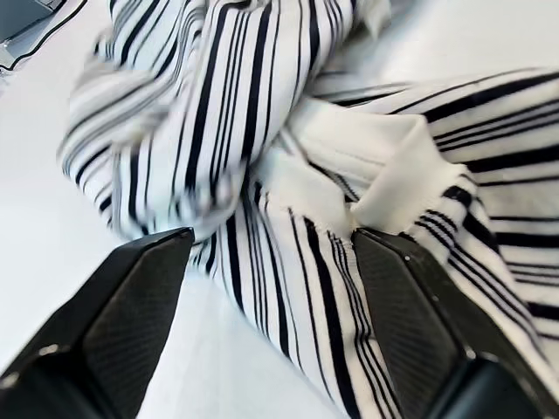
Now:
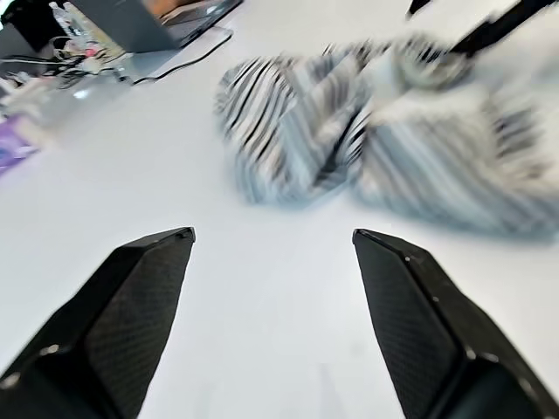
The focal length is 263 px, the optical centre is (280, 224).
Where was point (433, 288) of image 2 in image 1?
on the gripper
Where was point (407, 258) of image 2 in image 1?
on the gripper
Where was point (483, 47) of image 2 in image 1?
out of view
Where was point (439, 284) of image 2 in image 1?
on the gripper
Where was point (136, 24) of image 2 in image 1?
out of view
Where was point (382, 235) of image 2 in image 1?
on the gripper
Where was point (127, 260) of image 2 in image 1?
on the gripper
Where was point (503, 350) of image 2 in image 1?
on the gripper
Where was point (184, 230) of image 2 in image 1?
on the gripper
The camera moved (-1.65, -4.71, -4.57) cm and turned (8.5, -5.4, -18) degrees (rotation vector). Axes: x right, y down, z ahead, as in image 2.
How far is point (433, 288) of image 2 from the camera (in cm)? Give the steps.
Match in image 1: it moves with the camera, so can't triangulate
Depth by eye ≈ 6.0 cm
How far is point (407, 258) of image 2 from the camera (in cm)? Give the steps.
Match in image 1: it moves with the camera, so can't triangulate
Depth by eye ≈ 6.8 cm
